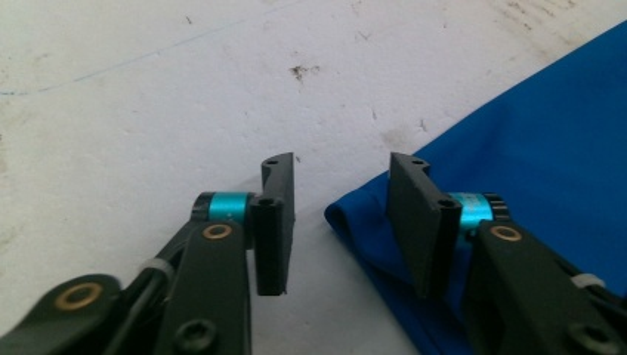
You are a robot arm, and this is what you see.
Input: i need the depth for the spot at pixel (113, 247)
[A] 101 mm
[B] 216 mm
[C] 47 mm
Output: [A]
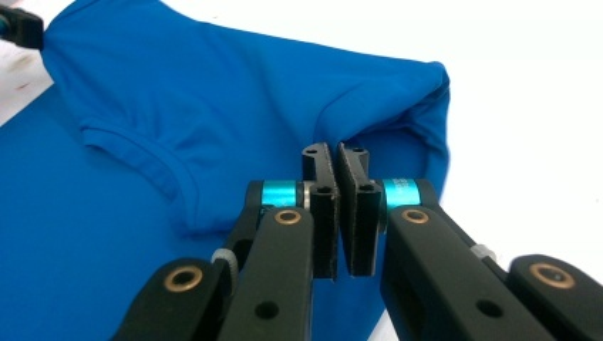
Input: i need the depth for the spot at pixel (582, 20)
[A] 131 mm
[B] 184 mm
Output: [B]
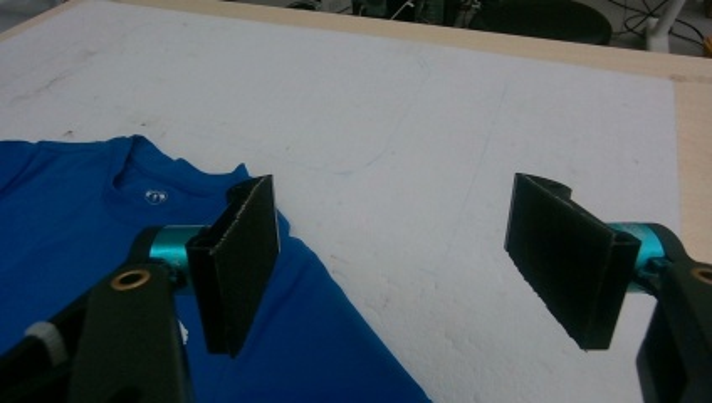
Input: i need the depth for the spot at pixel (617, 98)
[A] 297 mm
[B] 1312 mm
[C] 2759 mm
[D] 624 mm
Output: [A]
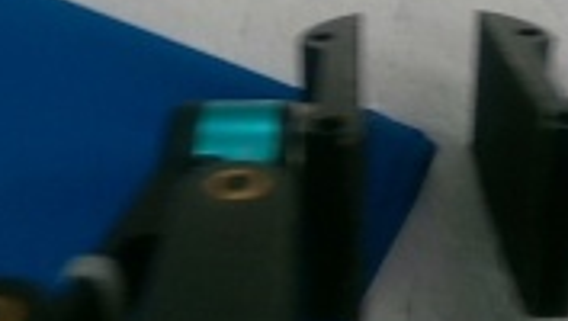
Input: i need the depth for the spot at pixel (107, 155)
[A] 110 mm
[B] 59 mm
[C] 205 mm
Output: [A]
